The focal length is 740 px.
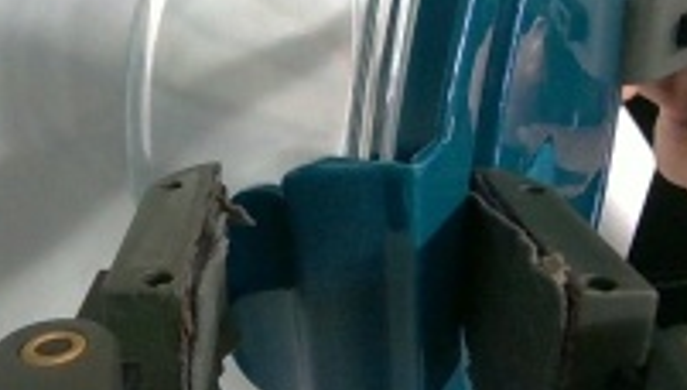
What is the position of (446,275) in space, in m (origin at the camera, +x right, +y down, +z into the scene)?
(0.014, 0.011, 0.101)

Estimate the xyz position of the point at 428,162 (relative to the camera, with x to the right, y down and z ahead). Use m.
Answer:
(0.010, -0.004, 0.093)

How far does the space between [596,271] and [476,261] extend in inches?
0.95

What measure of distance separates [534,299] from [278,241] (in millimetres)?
39

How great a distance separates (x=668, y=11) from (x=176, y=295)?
0.166 m

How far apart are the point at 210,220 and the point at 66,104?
12.8 centimetres

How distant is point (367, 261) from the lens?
0.096m

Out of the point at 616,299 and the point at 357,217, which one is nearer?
the point at 616,299

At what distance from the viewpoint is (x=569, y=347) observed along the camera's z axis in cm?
7.6

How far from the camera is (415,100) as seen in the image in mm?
97

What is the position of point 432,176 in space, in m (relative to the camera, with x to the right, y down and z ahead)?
(0.011, -0.002, 0.094)

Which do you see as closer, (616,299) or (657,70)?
(616,299)

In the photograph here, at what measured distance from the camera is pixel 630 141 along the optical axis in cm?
49.0

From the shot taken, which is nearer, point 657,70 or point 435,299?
point 435,299

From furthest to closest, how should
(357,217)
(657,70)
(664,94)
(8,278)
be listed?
(664,94)
(657,70)
(8,278)
(357,217)

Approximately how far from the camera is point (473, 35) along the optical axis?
0.098 metres

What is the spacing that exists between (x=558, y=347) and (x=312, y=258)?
3.5cm

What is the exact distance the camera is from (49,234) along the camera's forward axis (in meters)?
0.184

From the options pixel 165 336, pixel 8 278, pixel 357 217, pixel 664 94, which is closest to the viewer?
pixel 165 336

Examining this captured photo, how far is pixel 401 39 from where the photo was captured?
0.098 m

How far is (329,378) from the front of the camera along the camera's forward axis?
0.347 ft

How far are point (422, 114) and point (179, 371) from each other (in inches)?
1.74

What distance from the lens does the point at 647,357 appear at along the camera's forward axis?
0.074 metres
